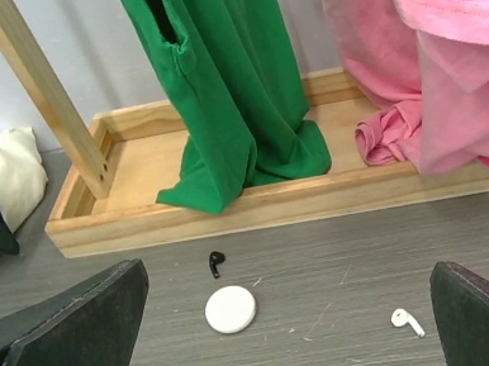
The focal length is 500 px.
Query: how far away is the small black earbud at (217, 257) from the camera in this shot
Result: 54.2 centimetres.
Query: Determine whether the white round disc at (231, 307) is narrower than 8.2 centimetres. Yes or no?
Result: Yes.
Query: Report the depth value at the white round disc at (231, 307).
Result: 48.2 centimetres.
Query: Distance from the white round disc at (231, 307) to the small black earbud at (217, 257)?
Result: 7.7 centimetres.
